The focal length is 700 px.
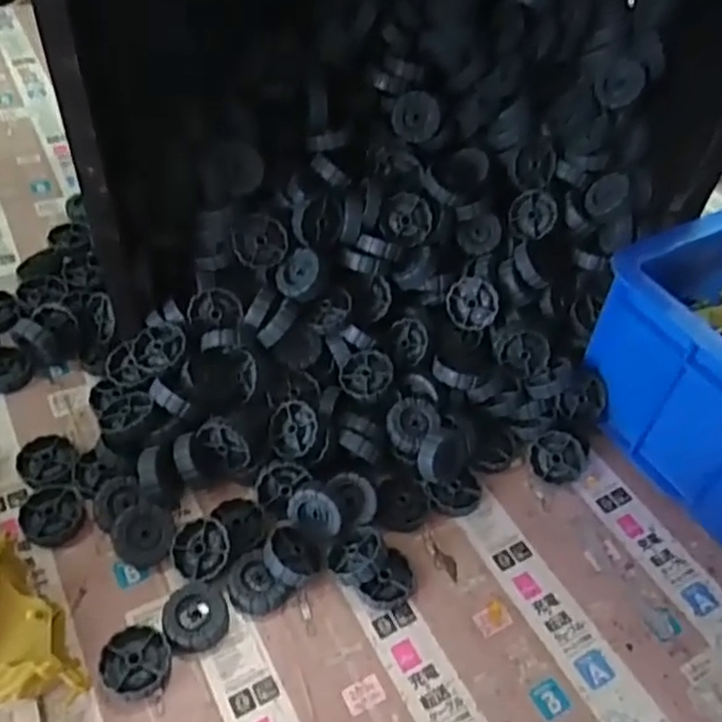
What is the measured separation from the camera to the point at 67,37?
0.363 meters

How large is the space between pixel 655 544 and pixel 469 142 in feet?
1.128

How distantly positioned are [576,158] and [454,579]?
33.2 cm

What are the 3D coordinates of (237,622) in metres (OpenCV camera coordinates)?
(-0.076, 0.160, 0.431)

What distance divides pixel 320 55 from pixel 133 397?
0.931 feet

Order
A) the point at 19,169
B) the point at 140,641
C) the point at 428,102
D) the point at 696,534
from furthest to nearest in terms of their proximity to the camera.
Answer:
the point at 19,169 → the point at 428,102 → the point at 696,534 → the point at 140,641

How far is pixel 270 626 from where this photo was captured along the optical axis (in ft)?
1.413

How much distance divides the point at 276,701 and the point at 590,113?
0.471 m

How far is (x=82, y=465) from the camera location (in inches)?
19.06

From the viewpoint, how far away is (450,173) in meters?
0.541

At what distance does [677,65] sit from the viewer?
0.506 m

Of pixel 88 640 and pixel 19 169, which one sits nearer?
pixel 88 640

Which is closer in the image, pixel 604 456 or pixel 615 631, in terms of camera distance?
pixel 615 631

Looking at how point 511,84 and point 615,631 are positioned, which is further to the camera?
point 511,84

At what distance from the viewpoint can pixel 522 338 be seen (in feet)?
1.720

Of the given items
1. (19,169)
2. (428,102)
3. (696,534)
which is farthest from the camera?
(19,169)

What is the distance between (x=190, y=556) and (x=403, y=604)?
138mm

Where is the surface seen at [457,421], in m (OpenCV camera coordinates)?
(0.070, 0.043, 0.505)

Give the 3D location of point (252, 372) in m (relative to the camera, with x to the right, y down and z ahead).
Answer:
(-0.079, 0.008, 0.508)

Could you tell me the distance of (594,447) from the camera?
53.3cm

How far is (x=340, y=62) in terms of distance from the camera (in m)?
0.524

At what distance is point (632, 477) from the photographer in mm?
521

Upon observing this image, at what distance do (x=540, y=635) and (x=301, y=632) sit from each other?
0.490 feet
